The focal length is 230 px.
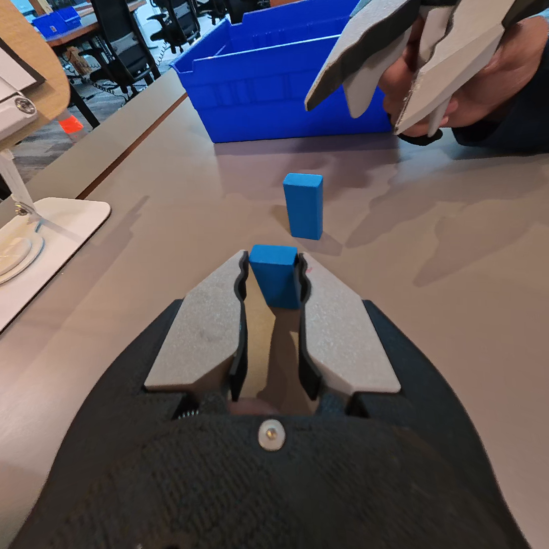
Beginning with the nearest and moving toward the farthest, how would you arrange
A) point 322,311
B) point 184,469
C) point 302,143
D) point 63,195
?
1. point 184,469
2. point 322,311
3. point 302,143
4. point 63,195

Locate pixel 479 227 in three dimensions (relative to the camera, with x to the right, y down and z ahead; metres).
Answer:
(0.178, -0.041, 0.200)

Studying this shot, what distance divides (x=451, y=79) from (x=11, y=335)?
0.396 metres

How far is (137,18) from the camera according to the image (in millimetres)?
3441

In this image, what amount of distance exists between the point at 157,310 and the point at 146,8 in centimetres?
591.9

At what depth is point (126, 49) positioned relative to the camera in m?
2.164

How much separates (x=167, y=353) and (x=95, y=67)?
6445mm

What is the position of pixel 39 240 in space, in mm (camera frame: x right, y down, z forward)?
(-297, -43, 290)

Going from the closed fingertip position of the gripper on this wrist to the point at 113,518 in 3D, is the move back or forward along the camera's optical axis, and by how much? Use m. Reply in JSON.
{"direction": "back", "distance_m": 0.113}

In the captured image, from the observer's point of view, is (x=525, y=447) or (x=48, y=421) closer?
(x=525, y=447)

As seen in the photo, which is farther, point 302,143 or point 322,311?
point 302,143

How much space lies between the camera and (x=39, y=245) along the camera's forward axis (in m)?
0.284

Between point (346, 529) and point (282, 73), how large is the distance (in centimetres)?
35.7

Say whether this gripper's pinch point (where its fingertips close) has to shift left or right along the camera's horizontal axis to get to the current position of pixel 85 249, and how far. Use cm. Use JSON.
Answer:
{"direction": "left", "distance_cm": 22.8}

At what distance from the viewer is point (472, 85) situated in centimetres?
18.3

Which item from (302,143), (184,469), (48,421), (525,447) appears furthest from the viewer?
(302,143)

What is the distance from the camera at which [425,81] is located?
11.6 centimetres

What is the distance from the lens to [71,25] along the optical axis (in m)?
1.890

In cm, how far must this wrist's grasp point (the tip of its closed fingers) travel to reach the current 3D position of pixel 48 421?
21.1

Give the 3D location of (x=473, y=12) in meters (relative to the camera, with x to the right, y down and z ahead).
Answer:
(0.103, -0.136, 0.119)

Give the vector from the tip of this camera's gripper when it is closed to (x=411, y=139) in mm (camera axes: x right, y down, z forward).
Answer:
(145, -127, 90)

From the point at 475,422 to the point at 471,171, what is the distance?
23.4 cm

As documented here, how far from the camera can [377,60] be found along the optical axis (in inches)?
6.56

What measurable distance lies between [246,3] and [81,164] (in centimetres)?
197.8

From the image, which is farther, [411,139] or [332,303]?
[411,139]

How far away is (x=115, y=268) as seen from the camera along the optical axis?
0.824ft

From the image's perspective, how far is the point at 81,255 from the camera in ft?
0.896
